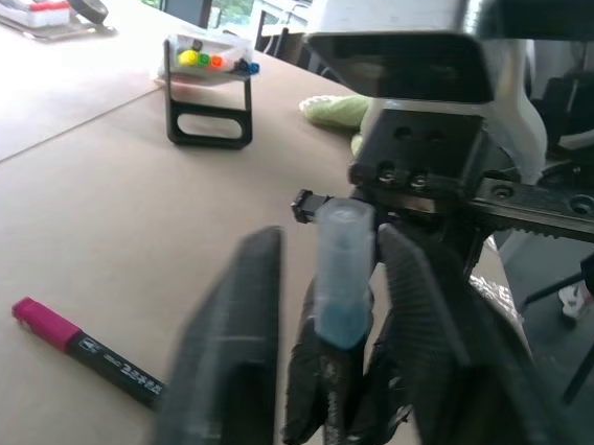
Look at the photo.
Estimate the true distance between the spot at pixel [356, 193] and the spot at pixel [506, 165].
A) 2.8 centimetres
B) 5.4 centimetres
B
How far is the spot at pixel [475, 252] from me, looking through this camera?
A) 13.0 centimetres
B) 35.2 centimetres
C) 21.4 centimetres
A
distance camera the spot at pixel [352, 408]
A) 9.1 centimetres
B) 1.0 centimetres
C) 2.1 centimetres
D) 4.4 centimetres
A
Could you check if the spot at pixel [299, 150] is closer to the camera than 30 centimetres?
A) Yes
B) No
B
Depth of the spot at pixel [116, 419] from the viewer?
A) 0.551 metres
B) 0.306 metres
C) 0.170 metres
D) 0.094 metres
C
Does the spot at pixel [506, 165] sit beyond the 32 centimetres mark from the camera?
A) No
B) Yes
A
